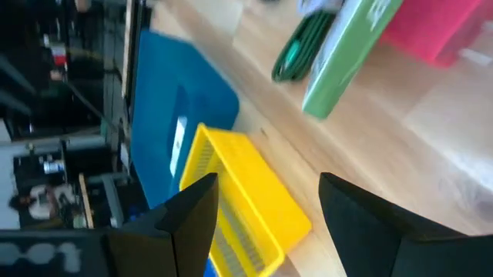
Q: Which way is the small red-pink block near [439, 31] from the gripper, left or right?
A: Right.
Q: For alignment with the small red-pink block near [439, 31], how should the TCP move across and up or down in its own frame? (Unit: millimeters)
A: Right by 76 mm, then up by 64 mm.
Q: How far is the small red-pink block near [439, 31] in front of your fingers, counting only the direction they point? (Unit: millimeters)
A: 26 mm.
